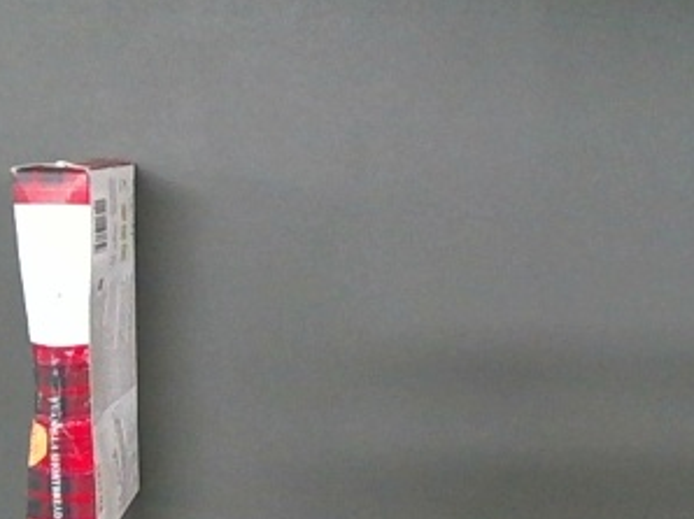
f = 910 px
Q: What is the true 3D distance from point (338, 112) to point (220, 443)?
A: 213 mm
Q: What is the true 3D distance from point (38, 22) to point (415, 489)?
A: 355 mm
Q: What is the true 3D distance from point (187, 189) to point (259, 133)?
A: 53 mm
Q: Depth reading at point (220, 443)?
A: 554 mm
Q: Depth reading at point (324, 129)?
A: 531 mm
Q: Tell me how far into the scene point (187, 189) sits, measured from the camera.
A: 535 mm
